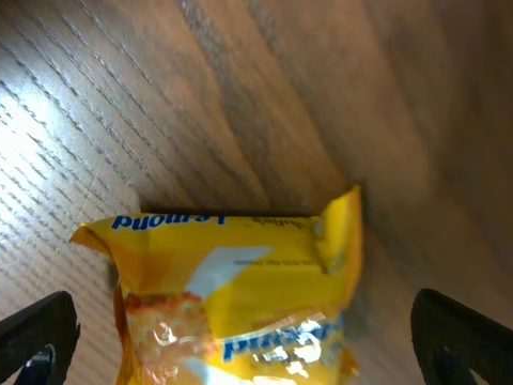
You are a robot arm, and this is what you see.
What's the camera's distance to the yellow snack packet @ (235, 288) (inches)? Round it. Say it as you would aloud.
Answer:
three inches
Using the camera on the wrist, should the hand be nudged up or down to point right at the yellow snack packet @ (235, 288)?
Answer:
up
